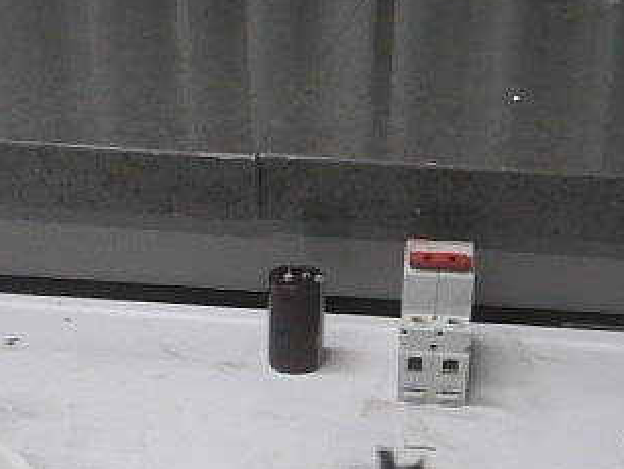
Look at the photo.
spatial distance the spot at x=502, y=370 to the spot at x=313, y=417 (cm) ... 11.2
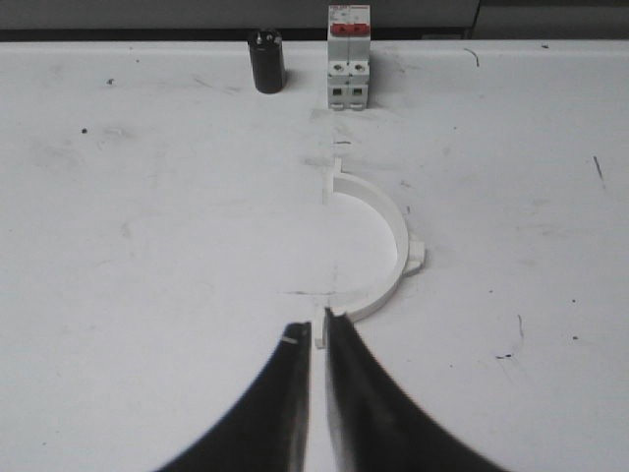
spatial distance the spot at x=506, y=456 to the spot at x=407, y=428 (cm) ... 26.7
